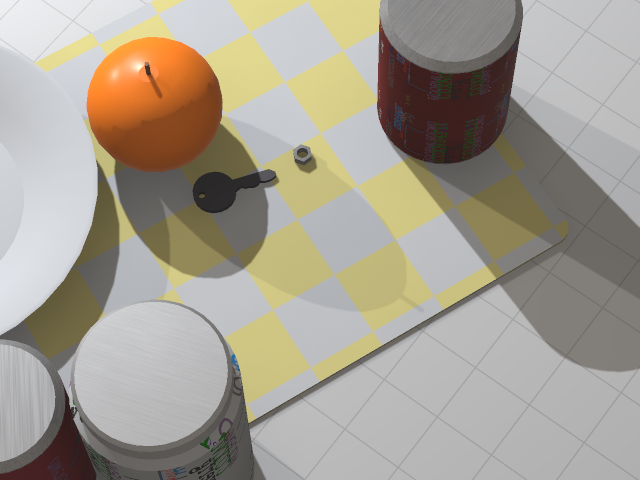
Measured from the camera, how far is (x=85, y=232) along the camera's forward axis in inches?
38.86

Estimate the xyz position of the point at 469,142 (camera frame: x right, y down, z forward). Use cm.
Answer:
(8.2, -5.3, 100.4)

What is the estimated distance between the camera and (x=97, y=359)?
824mm

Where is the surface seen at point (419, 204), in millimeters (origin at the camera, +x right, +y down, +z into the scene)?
(55, -20, 1017)

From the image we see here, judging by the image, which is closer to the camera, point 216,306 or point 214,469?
point 214,469

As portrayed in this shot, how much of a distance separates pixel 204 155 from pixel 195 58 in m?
0.07

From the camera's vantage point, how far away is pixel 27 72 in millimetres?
1031

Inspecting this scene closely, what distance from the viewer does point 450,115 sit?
0.97 m

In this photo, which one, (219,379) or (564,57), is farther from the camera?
(564,57)

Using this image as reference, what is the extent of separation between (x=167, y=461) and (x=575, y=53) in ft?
1.25

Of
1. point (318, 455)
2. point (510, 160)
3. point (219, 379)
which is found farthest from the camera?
point (510, 160)

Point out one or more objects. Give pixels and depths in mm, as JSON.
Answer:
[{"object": "nut", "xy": [298, 151], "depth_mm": 1029}, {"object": "jar", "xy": [160, 397], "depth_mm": 816}]

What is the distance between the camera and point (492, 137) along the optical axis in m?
1.02

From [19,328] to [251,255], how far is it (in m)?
0.13

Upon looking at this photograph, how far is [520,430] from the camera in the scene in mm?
963

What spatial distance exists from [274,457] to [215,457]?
122 mm

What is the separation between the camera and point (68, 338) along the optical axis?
38.84 inches

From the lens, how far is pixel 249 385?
97.3cm
